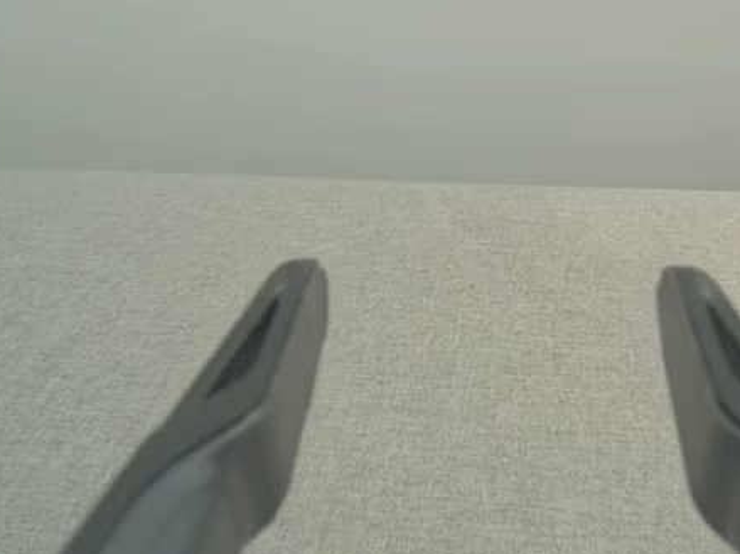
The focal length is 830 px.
What's the range from the camera to the surface at 268,149 in inches? No need to be exact. Digits only. Answer: 29
Find the depth of the surface at 225,61. (Unit: inches) No need to be exact. Digits only. Answer: 28
checking depth order, the surface at 516,378 or the surface at 461,10 nearer the camera? Answer: surface at 516,378
Give me the range from the camera to the surface at 135,73. (Unit: inches) No need to be exact. Digits only. Answer: 29
Between the surface at 214,436 and the surface at 533,549, what's closest to the camera? Answer: surface at 214,436
